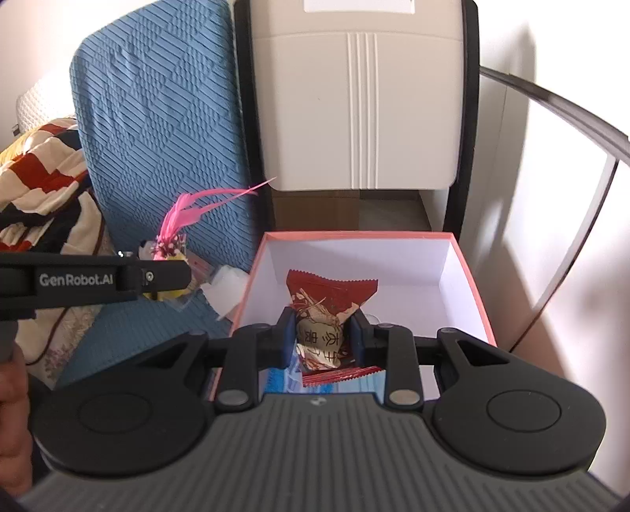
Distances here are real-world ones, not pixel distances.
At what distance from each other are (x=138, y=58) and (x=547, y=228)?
0.688 meters

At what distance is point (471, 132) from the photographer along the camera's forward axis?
372 mm

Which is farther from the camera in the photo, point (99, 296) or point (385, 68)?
point (385, 68)

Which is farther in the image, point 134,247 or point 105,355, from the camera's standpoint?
point 134,247

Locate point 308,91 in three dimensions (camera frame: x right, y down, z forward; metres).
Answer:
(-0.014, -0.211, 0.367)

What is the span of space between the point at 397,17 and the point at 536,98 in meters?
0.263

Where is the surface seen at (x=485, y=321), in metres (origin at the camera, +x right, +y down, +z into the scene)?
(0.200, 0.093, 0.305)

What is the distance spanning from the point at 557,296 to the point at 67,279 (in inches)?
19.18

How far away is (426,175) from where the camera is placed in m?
0.421

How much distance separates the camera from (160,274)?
5.39 inches

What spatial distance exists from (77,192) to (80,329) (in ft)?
1.019

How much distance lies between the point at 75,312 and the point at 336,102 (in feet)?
2.010

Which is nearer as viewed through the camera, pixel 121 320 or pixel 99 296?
pixel 99 296

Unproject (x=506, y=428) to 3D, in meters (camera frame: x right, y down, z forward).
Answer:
(0.037, 0.036, 0.041)

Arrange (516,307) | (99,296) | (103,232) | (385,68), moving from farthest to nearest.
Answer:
(103,232) → (516,307) → (385,68) → (99,296)

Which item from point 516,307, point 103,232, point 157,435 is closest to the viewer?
point 157,435

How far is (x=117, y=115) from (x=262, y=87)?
27.8 centimetres

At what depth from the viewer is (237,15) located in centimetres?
30.2

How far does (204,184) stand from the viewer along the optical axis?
0.450m

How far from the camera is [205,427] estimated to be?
0.152 feet

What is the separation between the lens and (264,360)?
0.088 m

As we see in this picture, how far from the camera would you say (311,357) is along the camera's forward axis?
0.130 m

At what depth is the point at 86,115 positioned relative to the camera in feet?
1.257
